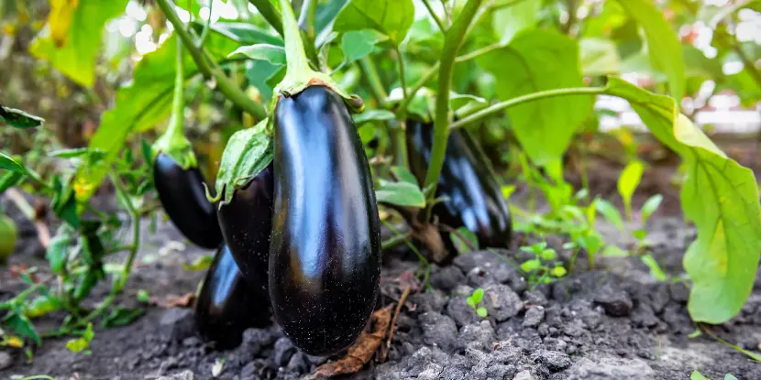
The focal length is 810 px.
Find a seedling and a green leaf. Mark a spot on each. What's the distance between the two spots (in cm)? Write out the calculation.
Seedling: at (542, 265), depth ≈ 70.1 cm
Green leaf: at (141, 103), depth ≈ 77.4 cm
Gap in the image plane ≈ 39.6 cm
Depth gap = 77.4 - 70.1 = 7.3 cm
Distance = √(gap in the image plane² + depth gap²) = √(39.6² + 7.3²) = 40.3 cm
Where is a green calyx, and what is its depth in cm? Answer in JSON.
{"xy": [177, 123], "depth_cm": 67.6}
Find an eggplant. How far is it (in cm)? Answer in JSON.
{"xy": [323, 224], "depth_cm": 49.0}
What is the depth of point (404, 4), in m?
0.622
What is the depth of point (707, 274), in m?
0.643
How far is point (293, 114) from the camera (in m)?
0.509
